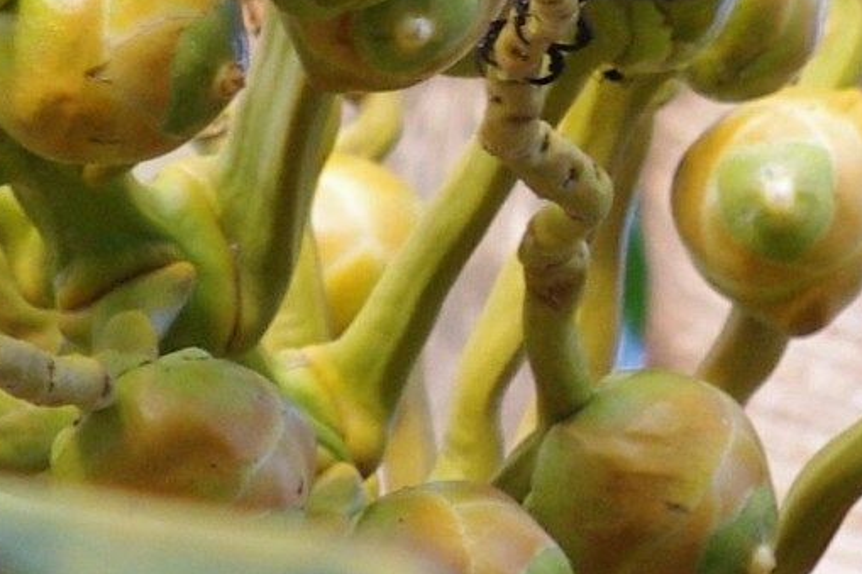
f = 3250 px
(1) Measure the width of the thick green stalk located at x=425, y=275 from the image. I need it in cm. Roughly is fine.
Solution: Best guess: 1cm.
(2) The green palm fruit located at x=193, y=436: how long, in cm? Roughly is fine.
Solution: It comes to about 4cm.
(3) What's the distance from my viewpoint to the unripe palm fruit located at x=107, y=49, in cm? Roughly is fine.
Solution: Roughly 49cm.
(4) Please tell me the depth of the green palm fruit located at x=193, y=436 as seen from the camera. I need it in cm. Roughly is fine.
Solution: Somewhere near 49cm.
